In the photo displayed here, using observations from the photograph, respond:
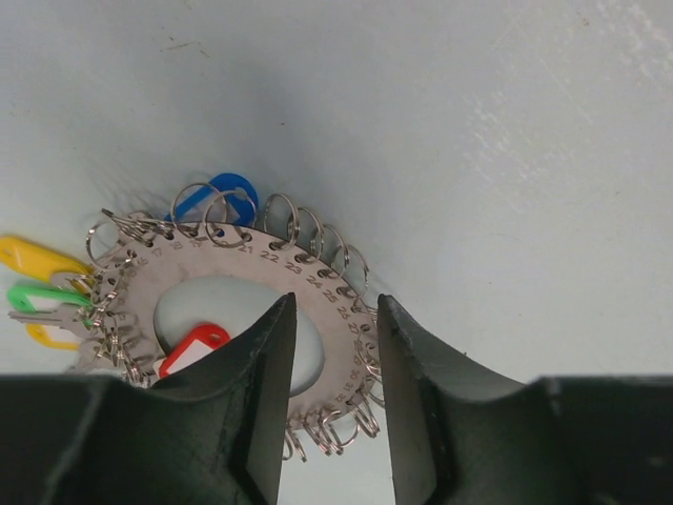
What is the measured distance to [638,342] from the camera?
0.174 metres

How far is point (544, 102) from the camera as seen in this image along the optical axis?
0.435 feet

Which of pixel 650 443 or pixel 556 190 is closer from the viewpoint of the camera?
pixel 650 443

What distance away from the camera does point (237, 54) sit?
13.9 centimetres

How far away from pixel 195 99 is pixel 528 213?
0.426 ft

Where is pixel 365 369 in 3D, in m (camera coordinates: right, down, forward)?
(0.012, 0.056, 0.202)

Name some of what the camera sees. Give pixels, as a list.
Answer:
- keyring (226,265)

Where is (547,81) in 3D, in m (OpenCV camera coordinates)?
(0.066, -0.055, 0.129)

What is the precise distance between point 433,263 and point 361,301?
35 mm

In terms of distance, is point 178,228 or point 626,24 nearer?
point 626,24

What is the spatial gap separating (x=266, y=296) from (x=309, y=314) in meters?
0.022

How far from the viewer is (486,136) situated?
141 mm

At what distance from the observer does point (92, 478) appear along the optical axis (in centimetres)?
3.4

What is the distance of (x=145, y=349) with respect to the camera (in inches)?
8.48

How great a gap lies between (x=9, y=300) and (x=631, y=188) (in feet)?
0.940

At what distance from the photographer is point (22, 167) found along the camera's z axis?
176 millimetres

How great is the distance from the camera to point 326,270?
0.172 m

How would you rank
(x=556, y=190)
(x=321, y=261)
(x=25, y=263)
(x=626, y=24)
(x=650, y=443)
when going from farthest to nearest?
(x=25, y=263) > (x=321, y=261) > (x=556, y=190) > (x=626, y=24) > (x=650, y=443)
